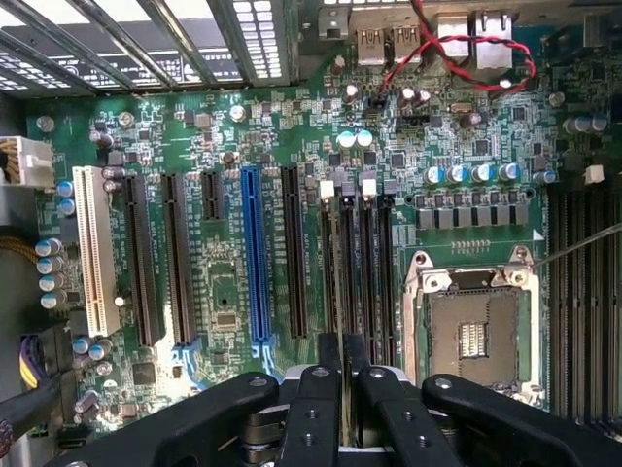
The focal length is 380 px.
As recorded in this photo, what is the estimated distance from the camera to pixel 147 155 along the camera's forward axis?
0.665 ft

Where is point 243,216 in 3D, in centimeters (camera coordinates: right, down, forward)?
(-3.5, -1.1, 20.2)

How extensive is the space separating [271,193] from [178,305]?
3.00 inches

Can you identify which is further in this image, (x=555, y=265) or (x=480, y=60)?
(x=555, y=265)

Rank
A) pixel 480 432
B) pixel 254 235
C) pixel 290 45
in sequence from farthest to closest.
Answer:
pixel 254 235 > pixel 290 45 > pixel 480 432

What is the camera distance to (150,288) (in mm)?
204

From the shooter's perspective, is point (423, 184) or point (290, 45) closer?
point (290, 45)

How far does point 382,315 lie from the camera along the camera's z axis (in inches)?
8.24

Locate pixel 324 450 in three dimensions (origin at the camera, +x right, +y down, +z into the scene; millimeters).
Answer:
(3, 40, 72)

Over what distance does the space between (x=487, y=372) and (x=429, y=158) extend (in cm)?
12.4

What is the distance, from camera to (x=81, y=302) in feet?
0.679

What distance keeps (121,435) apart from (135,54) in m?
0.145

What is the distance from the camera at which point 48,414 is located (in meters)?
0.159

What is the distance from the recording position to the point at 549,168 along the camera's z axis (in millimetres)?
209

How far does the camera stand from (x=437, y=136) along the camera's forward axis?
0.206m

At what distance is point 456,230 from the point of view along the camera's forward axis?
0.210 m

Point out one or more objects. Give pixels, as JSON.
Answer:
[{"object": "ram", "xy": [339, 324]}]

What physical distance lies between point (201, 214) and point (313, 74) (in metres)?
0.095
